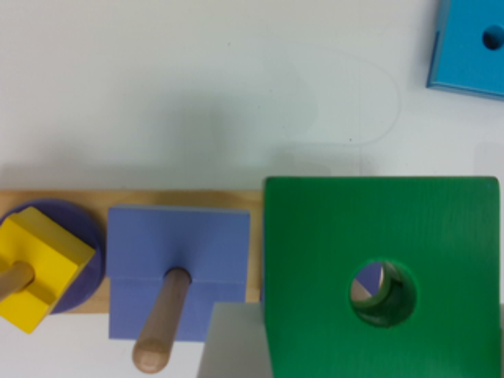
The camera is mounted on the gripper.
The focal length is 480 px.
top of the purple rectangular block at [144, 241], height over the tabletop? It reaches 8.8 centimeters.
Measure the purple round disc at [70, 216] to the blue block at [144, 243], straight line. Looks like 7.7 centimeters.
